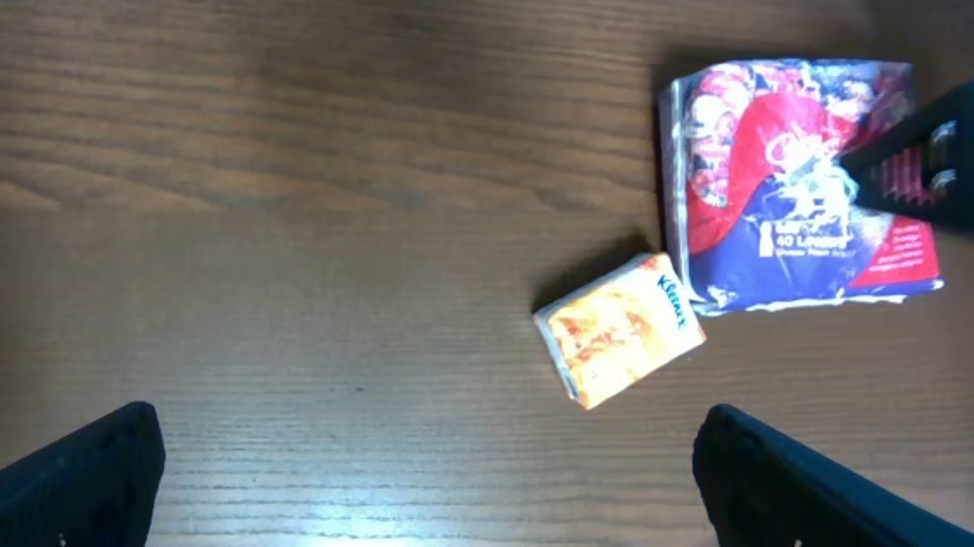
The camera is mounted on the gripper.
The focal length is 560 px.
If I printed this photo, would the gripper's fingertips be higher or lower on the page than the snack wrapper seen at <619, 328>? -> Lower
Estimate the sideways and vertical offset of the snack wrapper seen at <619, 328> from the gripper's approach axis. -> Right: 9.8cm, down: 9.4cm
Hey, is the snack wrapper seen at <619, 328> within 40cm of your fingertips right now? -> Yes
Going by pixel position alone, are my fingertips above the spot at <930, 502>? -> Yes
